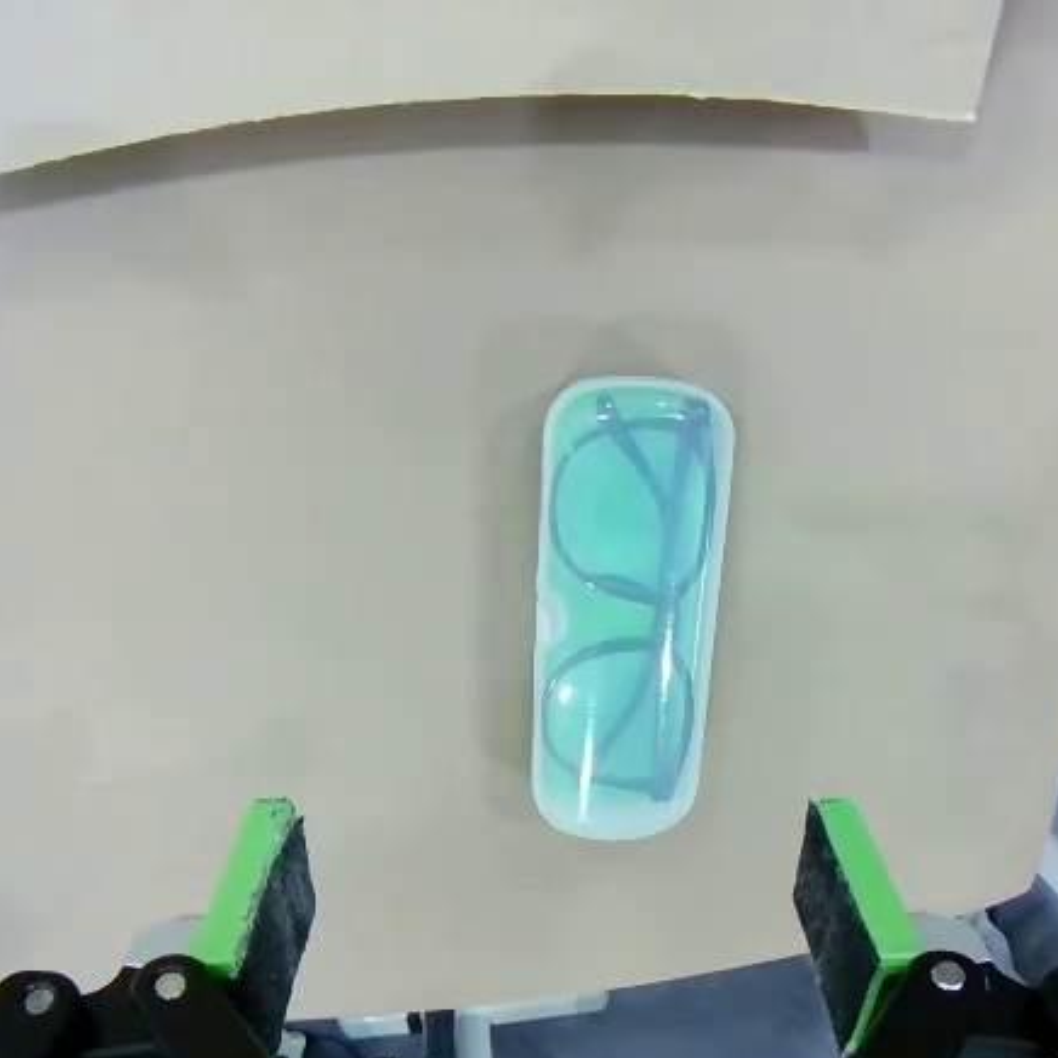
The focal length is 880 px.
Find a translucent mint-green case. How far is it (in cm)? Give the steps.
Location: (634, 450)
Endpoints: (540, 604), (714, 613)
Size in the image = sqrt((714 - 540)^2 + (613 - 604)^2) = 174 px
Physical size: about 5.7 cm
Distance from the camera = focal length * physical size / size in the image = 880 * 5.7 / 174 = 28.8 cm
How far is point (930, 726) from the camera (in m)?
0.355
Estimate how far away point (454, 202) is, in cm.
25.4
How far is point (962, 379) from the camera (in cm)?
30.4
